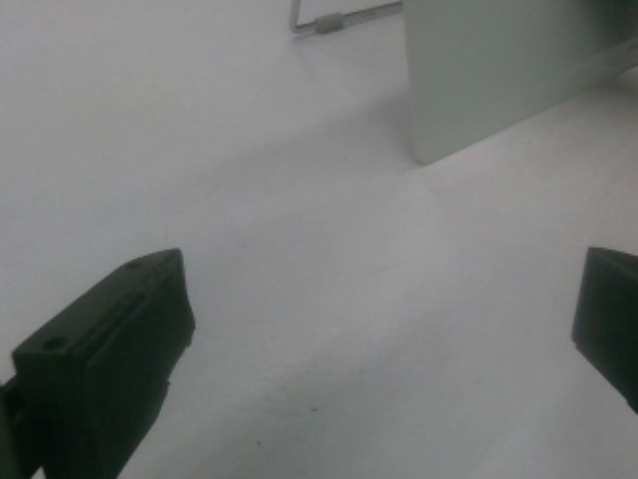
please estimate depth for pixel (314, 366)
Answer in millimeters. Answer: about 142 mm
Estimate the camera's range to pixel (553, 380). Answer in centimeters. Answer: about 13.9 cm
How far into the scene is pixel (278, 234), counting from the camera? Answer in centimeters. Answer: about 17.7 cm
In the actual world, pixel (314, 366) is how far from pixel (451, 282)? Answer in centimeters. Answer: about 6.2 cm
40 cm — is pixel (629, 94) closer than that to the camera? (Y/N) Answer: Y
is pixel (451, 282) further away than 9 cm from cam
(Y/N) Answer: Y
